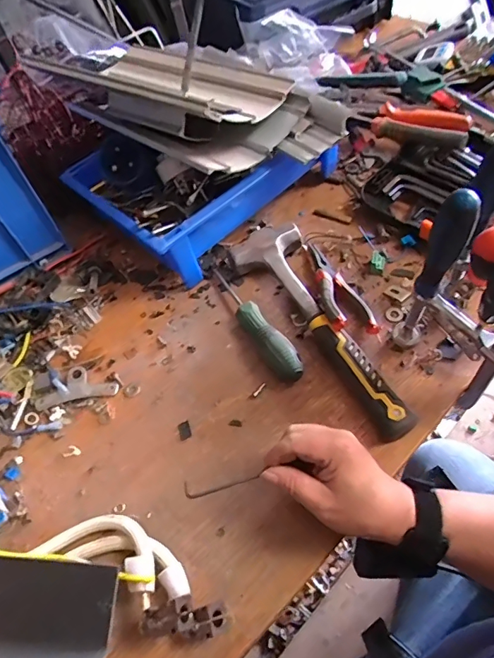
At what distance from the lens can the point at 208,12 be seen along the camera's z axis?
0.761 m

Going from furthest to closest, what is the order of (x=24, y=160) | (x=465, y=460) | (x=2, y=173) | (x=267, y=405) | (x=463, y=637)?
(x=24, y=160), (x=465, y=460), (x=2, y=173), (x=267, y=405), (x=463, y=637)

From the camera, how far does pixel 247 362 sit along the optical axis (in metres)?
0.491

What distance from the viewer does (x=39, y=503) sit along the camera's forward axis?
1.428 ft

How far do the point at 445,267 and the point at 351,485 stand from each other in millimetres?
201

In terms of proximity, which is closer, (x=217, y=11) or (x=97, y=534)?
(x=97, y=534)

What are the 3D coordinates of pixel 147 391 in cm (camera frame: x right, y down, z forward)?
(-10.5, 6.8, 48.8)

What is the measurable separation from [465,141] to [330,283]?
0.279m

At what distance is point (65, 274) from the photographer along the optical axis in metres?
0.607

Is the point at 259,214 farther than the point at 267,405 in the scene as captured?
Yes

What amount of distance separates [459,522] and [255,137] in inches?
17.43

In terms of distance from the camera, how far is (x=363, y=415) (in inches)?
17.05

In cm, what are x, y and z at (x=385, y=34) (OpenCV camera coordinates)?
(26.9, -56.6, 85.8)

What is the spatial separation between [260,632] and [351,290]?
1.156 ft

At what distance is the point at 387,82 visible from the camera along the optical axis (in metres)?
0.682

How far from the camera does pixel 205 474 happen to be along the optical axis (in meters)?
0.433

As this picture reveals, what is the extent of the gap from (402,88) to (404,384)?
1.584 ft

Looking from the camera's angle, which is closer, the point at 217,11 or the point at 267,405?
the point at 267,405

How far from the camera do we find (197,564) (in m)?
0.384

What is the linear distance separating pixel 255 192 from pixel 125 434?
340 mm

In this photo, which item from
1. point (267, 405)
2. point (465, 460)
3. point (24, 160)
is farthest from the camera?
point (24, 160)

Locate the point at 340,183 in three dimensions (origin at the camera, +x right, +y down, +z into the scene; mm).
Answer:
(134, -205, 630)

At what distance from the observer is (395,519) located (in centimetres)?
33.0
